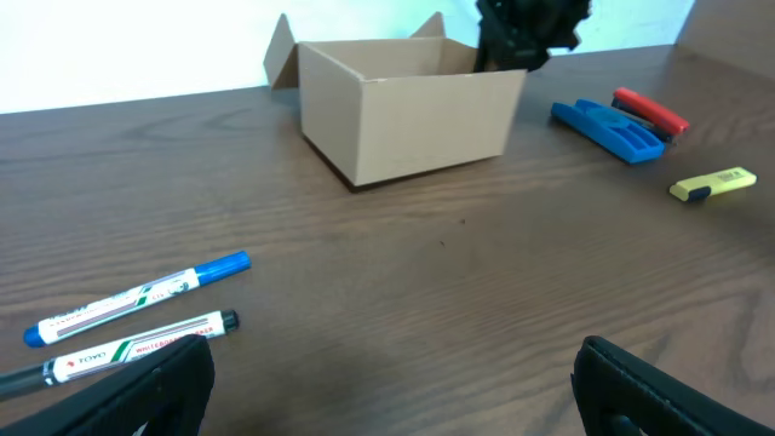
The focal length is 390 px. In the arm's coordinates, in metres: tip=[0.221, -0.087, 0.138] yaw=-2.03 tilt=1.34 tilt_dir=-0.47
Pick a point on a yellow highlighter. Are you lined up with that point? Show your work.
Yellow highlighter: at (693, 189)
Where the gripper would land if lowered vertically: below the image
Offset right in the image ≈ 0.324 m
Offset up in the image ≈ 0.282 m
Image right, in the arm's axes = (cos(yaw), sin(yaw)) = (cos(-2.03), sin(-2.03)) = (-0.443, -0.896)
Image up, in the arm's axes = (-sin(yaw), cos(yaw)) = (0.896, -0.443)
Move = offset right × image right + offset up × image up = 0.324 × (-0.443, -0.896) + 0.282 × (0.896, -0.443) = (0.109, -0.415) m
New position = tip + move = (0.221, -0.087) + (0.109, -0.415) = (0.330, -0.502) m
Length of the move = √(0.109² + (-0.415)²) = 0.429 m
Lined up (within 0.02 m)? 0.429 ≥ 0.02, so no
